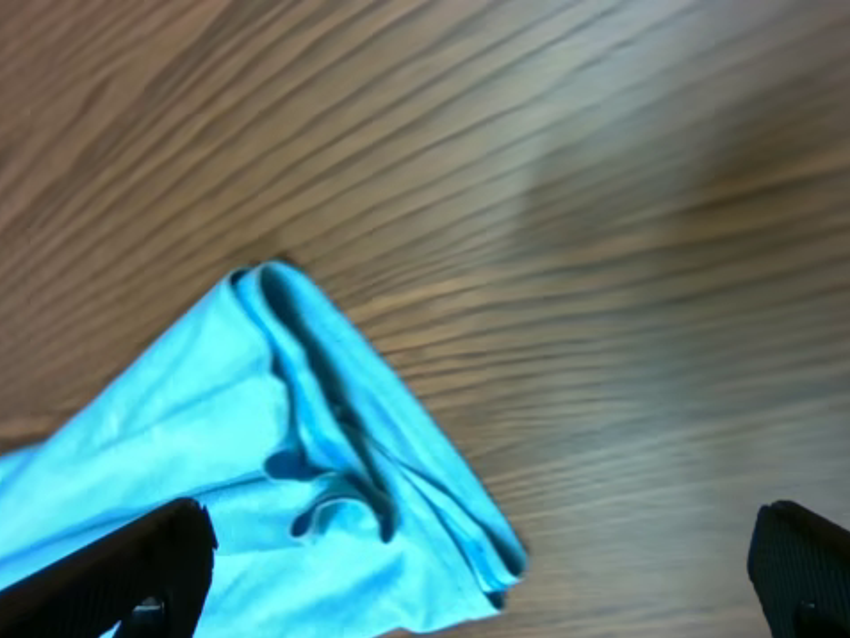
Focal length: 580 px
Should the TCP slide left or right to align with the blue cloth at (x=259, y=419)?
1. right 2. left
2
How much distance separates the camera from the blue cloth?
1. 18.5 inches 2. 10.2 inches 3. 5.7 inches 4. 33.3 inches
2
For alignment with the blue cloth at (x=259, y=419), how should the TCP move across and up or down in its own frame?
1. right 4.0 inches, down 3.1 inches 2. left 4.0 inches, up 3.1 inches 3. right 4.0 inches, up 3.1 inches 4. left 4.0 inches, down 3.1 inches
4
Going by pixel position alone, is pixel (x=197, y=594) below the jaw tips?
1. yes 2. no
1
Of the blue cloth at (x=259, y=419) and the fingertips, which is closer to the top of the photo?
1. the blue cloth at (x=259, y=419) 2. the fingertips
1
